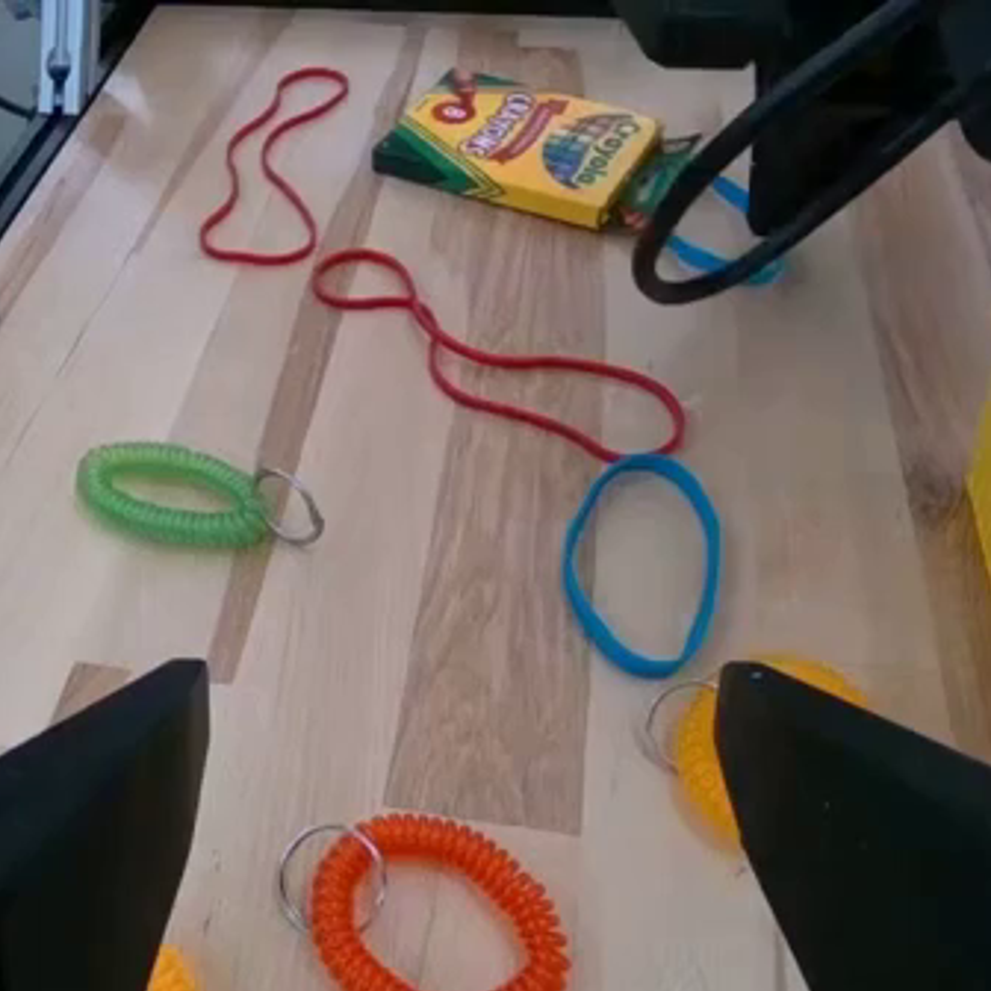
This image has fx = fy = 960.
If one sentence says the green coil is not left of centre and another says the green coil is not right of centre, which sentence is wrong, the first or the second?
Answer:
The first
Is the strip of image to the left of the green coil wider than the strip to its right?
Answer:
No
